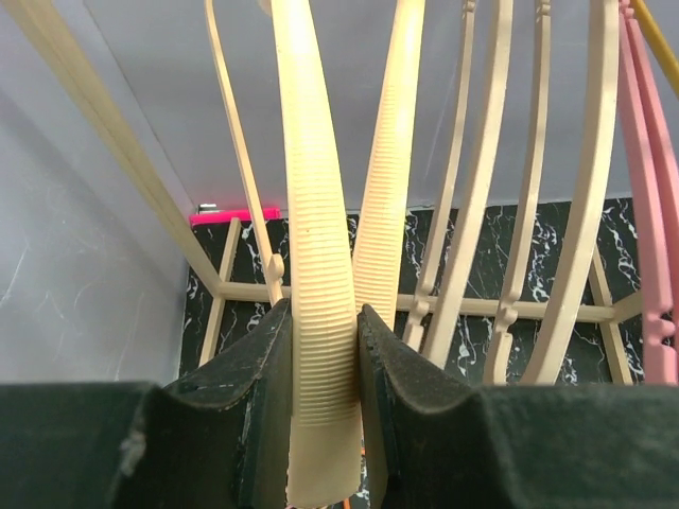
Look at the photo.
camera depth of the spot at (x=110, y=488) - 3 cm
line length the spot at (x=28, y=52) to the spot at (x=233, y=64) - 21 cm
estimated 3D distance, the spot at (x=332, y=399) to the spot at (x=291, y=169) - 7 cm
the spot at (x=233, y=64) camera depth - 49 cm
